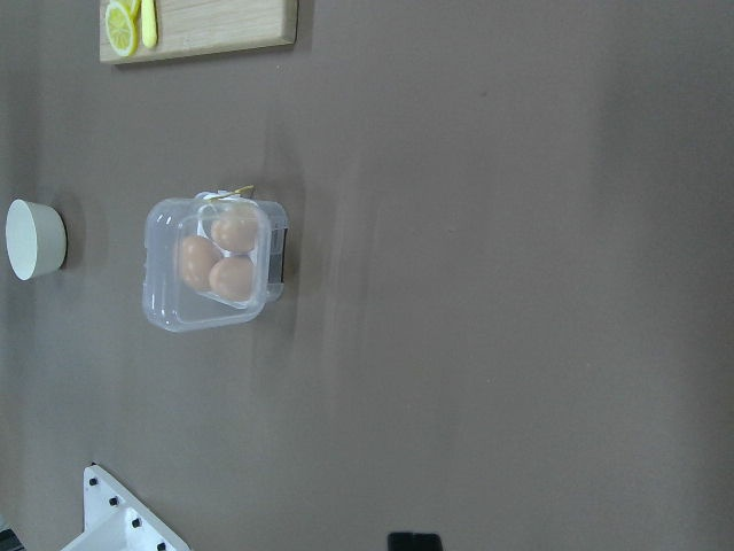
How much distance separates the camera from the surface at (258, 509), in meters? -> 0.553 m
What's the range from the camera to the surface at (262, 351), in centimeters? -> 53.0 cm
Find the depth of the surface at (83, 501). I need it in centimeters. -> 83.2 cm
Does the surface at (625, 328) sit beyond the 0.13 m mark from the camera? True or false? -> true
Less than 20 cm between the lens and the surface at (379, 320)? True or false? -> false
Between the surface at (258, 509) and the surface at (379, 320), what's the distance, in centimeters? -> 26.9 cm
